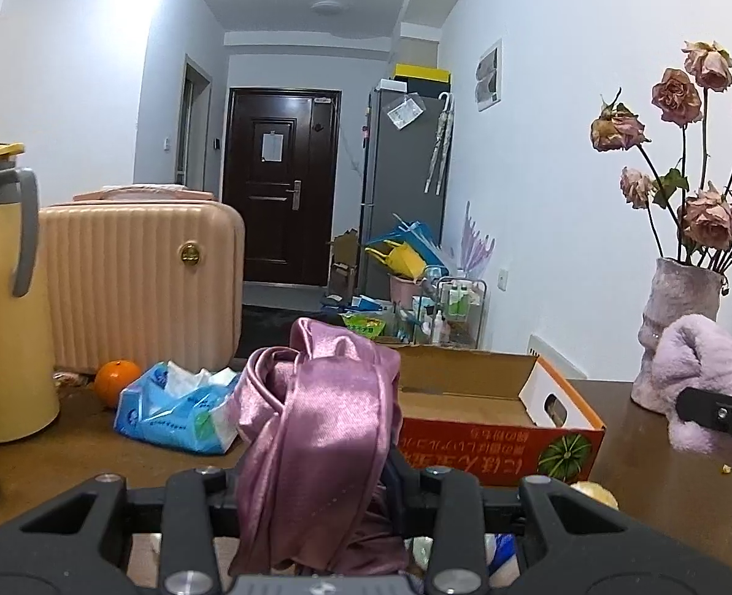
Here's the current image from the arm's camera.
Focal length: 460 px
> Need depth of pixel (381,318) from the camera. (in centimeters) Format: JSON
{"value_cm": 288}
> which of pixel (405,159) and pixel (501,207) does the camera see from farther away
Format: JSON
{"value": "pixel (405,159)"}
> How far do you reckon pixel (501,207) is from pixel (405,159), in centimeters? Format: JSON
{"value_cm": 115}
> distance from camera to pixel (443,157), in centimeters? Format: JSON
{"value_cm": 299}
